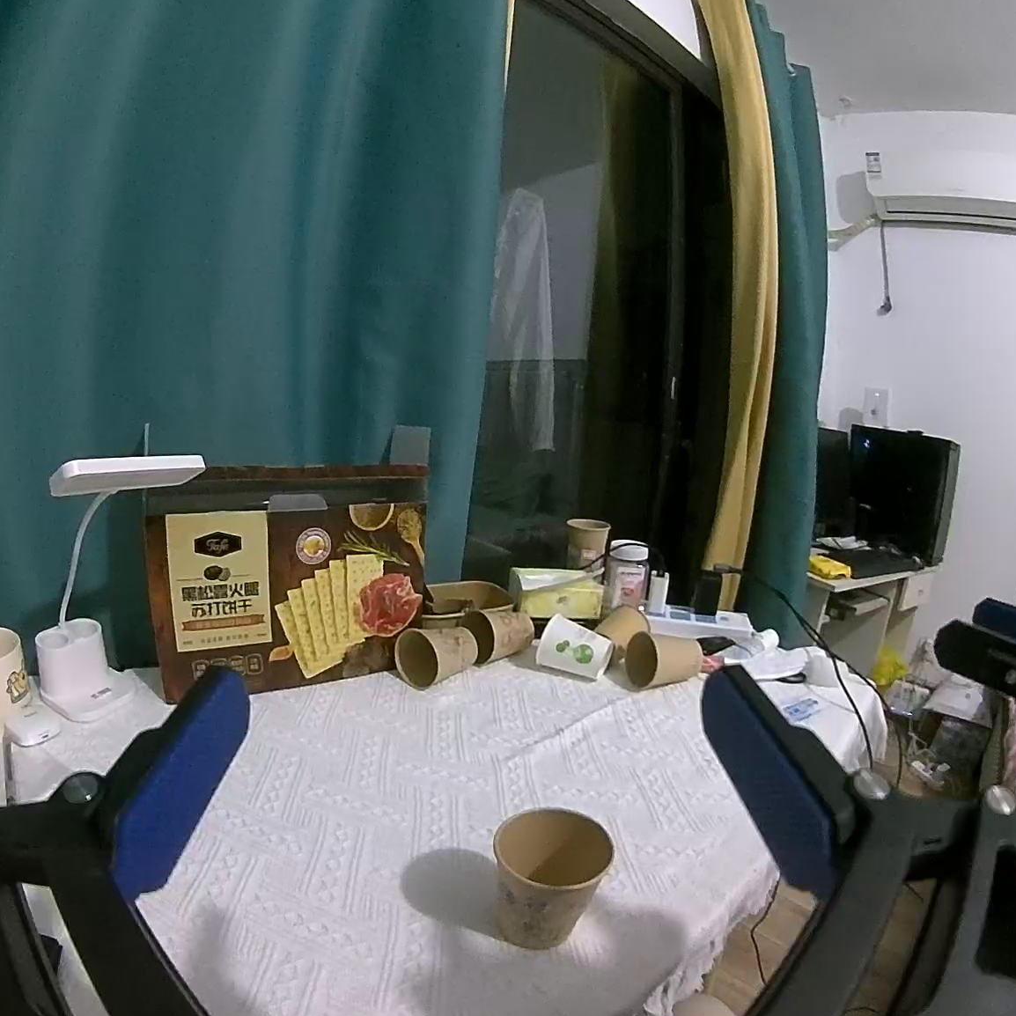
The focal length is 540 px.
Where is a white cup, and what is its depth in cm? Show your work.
Position in the image: (569, 649)
Opposite edges: (542, 637), (610, 660)
Apparent size = √((610 - 542)² + (660 - 637)²) = 72 px
Physical size ≈ 9.1 cm
Depth = focal length × physical size / apparent size = 540 × 9.1 / 72 = 68.2 cm
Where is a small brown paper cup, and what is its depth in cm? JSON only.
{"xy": [501, 633], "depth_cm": 67.7}
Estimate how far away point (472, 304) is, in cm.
67.4
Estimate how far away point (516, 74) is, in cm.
93.5
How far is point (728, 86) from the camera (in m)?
0.983
